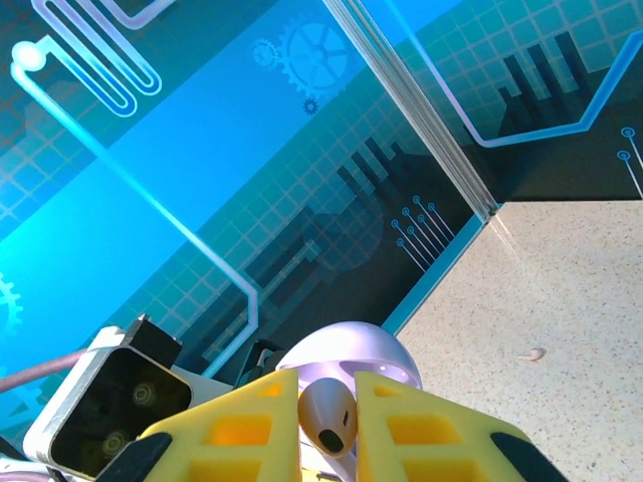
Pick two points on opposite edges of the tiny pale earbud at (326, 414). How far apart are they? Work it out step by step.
Real size ≈ 1.6 cm
Edge pixels: (325, 379), (329, 456)
Size in the image = sqrt((329 - 325)^2 + (456 - 379)^2) = 77 px
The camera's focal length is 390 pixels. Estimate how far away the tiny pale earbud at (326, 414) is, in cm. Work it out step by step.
Distance = focal length * real size / size in the image = 390 * 1.6 / 77 = 8.1 cm
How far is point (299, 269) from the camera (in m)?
0.773
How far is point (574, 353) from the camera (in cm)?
50.7
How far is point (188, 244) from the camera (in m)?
0.690
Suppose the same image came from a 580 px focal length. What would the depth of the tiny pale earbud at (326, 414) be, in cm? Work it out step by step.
Distance = focal length * real size / size in the image = 580 * 1.6 / 77 = 12.1 cm
